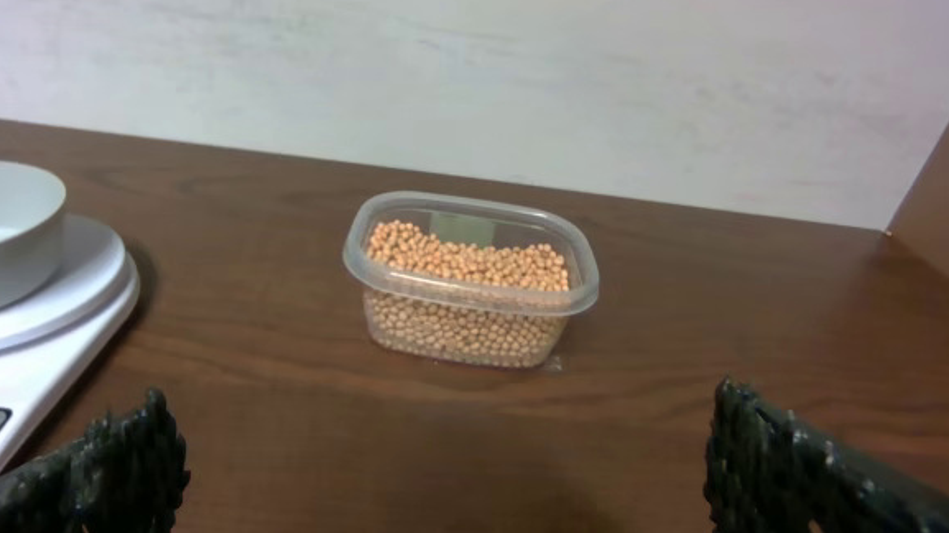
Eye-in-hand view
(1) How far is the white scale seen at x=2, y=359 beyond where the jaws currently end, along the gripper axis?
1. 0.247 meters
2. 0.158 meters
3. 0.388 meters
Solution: 2. 0.158 meters
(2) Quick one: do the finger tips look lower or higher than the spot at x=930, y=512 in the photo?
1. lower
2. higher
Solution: 2. higher
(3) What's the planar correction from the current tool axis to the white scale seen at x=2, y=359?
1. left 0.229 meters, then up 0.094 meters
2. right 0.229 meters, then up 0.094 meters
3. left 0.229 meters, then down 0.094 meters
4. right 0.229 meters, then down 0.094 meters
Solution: 3. left 0.229 meters, then down 0.094 meters
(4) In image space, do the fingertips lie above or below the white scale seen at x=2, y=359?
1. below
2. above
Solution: 1. below
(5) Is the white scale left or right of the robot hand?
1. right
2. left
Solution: 2. left
